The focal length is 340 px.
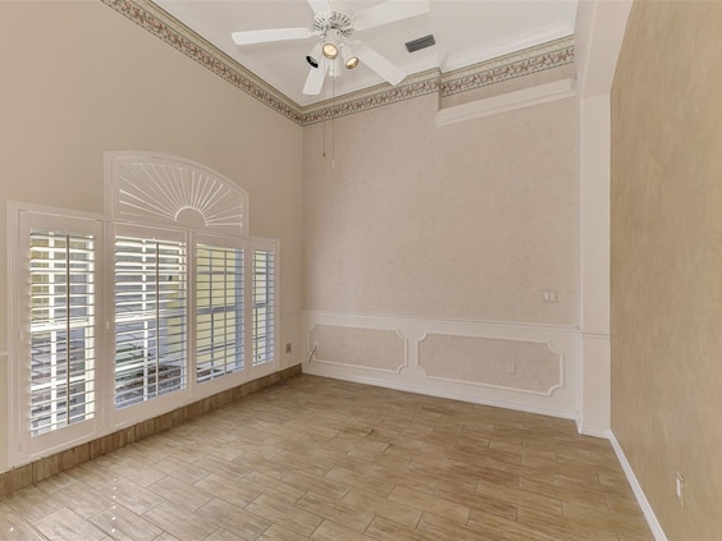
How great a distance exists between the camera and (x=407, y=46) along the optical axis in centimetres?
359

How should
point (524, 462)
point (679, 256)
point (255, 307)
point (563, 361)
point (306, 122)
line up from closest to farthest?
1. point (679, 256)
2. point (524, 462)
3. point (563, 361)
4. point (255, 307)
5. point (306, 122)

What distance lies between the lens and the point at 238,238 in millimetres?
3703

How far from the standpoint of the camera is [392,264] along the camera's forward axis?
4168mm

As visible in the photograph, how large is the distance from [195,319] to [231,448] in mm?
1232

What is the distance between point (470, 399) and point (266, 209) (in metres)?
3.27

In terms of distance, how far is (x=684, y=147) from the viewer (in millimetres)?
1514

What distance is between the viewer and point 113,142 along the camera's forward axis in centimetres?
264

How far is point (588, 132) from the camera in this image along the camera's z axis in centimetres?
297

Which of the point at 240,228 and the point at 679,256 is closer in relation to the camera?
the point at 679,256

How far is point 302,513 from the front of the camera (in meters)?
1.97

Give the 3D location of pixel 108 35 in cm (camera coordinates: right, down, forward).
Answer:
(-201, -187, 263)

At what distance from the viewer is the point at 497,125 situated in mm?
3593

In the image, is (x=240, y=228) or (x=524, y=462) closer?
(x=524, y=462)

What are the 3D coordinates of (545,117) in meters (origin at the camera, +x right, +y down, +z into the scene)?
(1.85, -1.54, 3.39)

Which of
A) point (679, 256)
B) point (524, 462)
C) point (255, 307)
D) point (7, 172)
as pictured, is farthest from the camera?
point (255, 307)

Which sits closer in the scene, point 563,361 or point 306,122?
point 563,361

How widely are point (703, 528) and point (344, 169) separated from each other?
4219mm

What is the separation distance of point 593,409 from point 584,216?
168 centimetres

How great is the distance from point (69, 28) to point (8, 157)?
109 cm

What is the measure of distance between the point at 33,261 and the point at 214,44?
106 inches

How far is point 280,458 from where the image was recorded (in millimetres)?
2553

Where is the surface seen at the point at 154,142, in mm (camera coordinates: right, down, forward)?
(-1827, -1131, 2926)
